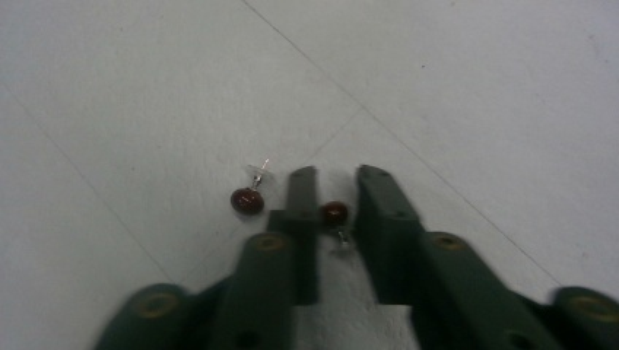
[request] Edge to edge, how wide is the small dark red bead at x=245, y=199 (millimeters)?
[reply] 11 millimeters
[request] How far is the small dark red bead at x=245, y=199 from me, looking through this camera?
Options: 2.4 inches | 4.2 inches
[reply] 4.2 inches
